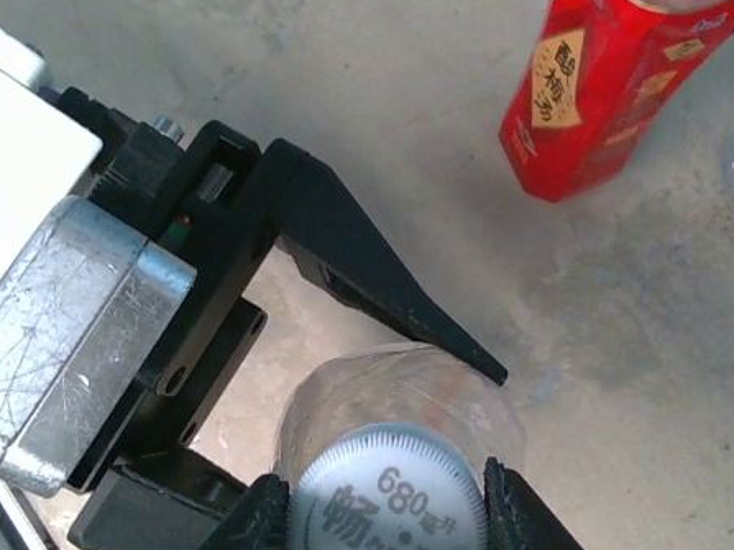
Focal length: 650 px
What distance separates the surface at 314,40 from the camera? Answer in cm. Roughly 40.2 cm.
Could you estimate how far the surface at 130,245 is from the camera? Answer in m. Roughly 0.098 m.
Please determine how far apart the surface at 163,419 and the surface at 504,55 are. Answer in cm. Roughly 30.4 cm.
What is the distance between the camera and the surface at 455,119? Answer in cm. Roughly 38.5 cm.
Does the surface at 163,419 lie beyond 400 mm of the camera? No.
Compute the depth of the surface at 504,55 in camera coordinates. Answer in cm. Roughly 39.3 cm.
